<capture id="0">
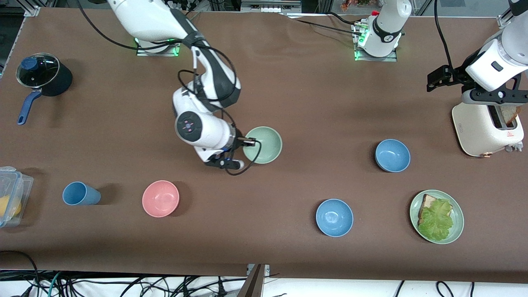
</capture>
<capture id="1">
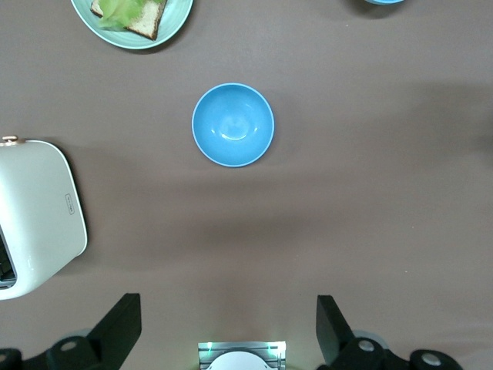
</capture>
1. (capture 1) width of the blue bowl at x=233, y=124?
136 millimetres
